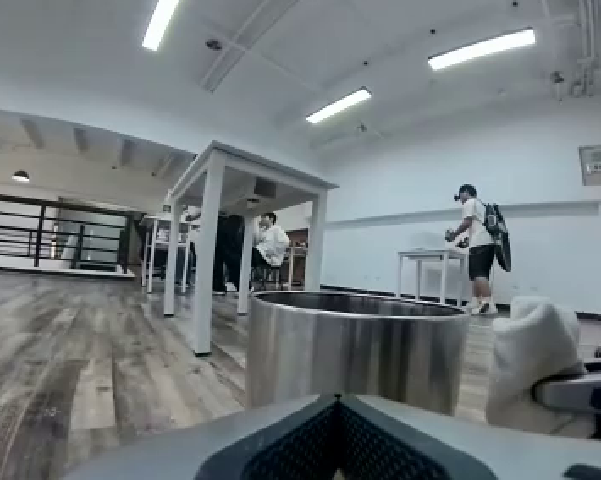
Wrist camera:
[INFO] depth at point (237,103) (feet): 15.4
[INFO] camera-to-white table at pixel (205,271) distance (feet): 2.9
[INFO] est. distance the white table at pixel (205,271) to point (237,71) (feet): 14.1
